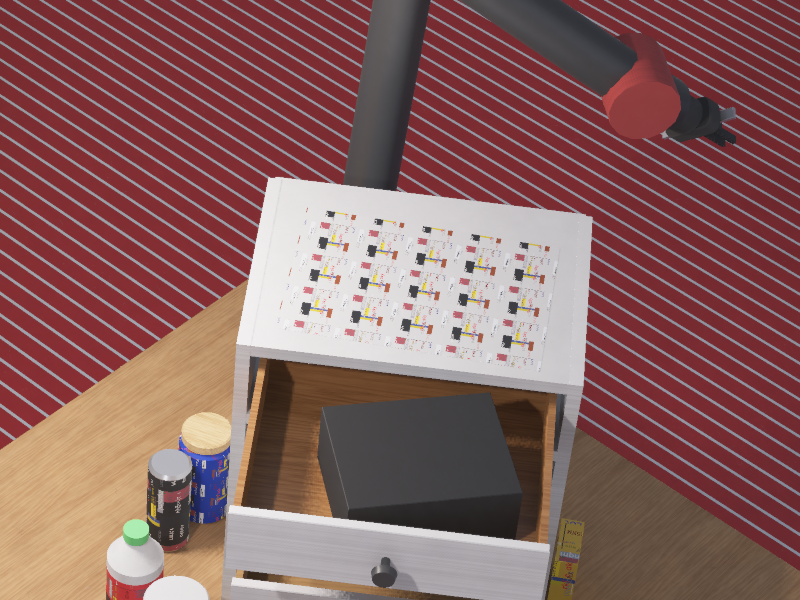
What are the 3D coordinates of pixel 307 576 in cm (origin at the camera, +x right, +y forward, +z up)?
(-9.8, 287.2, -29.2)

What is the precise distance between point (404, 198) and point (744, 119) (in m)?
2.50

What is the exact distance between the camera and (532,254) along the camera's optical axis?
3.13m

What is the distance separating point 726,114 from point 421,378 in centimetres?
58.9

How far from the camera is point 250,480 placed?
2970mm

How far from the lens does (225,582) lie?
127.67 inches

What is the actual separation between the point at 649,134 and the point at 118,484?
0.79 meters

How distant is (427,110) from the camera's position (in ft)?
18.04

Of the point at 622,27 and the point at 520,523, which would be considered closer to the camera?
the point at 520,523

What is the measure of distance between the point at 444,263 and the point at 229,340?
59.0 centimetres

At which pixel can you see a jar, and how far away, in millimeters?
[207,464], 3292 millimeters

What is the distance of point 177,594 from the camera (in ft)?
10.23

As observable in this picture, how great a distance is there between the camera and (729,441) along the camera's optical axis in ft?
15.98

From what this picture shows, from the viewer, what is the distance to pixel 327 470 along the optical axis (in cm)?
294.7

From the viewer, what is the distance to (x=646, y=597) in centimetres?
334.2

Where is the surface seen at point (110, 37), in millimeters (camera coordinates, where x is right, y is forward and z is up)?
(-596, 5588, 540)

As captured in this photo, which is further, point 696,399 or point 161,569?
point 696,399

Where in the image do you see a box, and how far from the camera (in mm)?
[421,465], 2899 mm

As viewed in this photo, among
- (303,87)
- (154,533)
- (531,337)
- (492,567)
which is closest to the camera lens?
(492,567)
